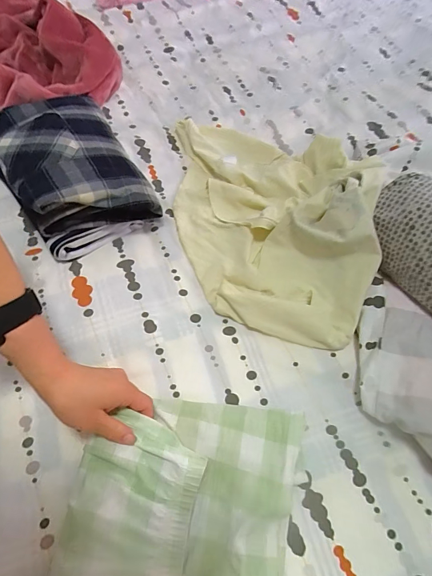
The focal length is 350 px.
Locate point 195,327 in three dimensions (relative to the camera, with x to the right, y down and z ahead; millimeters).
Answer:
(-28, 52, 461)

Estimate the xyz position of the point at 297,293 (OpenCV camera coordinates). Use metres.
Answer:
(0.112, 0.007, 0.482)

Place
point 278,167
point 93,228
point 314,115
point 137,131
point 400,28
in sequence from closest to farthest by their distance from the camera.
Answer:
point 93,228 → point 278,167 → point 137,131 → point 314,115 → point 400,28

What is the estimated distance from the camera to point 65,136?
47.4 centimetres

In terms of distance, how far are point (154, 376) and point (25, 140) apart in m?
0.368

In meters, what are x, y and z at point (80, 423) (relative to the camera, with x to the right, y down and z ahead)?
(-0.131, 0.131, 0.336)

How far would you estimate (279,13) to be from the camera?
2.971 ft

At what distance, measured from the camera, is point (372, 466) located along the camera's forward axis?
0.401 metres

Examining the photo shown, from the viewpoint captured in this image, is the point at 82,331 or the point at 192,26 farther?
the point at 192,26

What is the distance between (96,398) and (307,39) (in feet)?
3.237

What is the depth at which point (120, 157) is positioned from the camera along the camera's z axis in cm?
49.3

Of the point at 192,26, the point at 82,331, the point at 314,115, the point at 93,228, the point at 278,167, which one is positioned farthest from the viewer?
the point at 192,26

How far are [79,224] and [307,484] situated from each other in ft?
1.415

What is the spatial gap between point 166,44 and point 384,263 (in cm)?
68.6

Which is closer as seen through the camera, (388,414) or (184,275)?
(388,414)

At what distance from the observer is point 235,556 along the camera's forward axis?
33.5cm

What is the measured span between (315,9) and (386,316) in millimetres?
930

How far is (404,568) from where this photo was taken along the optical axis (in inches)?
13.84

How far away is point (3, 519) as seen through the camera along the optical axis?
1.193 feet

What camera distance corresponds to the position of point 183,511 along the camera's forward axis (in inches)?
13.75

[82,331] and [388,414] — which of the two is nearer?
[388,414]

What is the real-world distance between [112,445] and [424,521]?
0.345m

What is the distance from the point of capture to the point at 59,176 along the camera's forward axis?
441 mm
